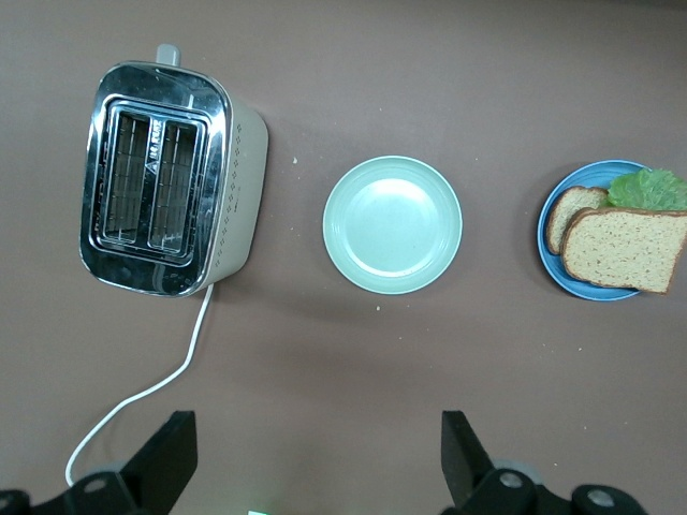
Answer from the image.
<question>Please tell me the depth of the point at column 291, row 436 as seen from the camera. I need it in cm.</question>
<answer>About 68.1 centimeters</answer>
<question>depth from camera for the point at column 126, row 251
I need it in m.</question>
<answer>About 0.461 meters</answer>
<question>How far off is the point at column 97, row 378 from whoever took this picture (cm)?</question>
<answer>About 68.8 centimeters</answer>
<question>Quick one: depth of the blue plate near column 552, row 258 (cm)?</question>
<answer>About 60.4 centimeters</answer>
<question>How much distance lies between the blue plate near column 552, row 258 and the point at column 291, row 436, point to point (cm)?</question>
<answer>About 49.4 centimeters</answer>
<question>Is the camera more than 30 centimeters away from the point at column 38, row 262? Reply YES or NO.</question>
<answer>YES</answer>
